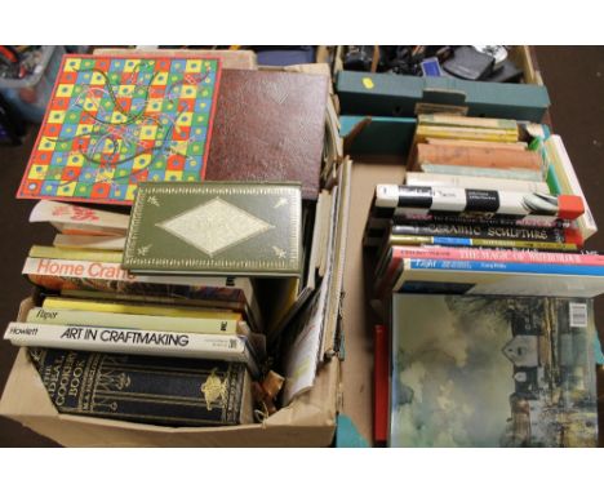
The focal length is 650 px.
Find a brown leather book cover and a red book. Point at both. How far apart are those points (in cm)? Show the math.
Brown leather book cover: pixel (269, 128), depth ≈ 76.1 cm
Red book: pixel (381, 385), depth ≈ 83.2 cm
Offset in the image plane ≈ 34.8 cm
Depth offset = 83.2 - 76.1 = 7.1 cm
Straight-line distance = √(offset in the image plane² + depth offset²) = √(34.8² + 7.1²) = 35.5 cm
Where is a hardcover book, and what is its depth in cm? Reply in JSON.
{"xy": [136, 342], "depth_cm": 65.5}
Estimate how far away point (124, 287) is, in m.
0.686
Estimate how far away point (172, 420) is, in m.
0.674
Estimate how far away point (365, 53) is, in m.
1.021
